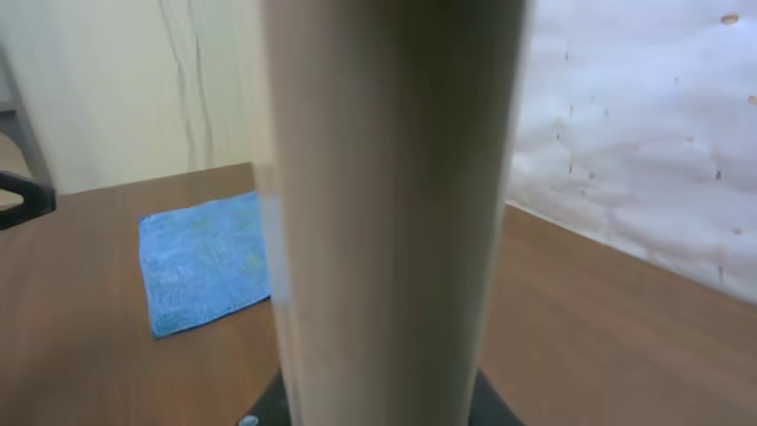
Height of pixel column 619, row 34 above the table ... 23 centimetres
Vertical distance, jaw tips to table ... 17 centimetres
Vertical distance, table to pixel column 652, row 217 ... 5 centimetres
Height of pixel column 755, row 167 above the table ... 12 centimetres
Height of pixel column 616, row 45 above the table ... 22 centimetres
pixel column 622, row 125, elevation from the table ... 14 centimetres
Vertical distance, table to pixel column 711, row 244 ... 4 centimetres
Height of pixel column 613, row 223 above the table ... 3 centimetres
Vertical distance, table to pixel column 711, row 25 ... 24 centimetres
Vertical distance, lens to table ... 24 centimetres
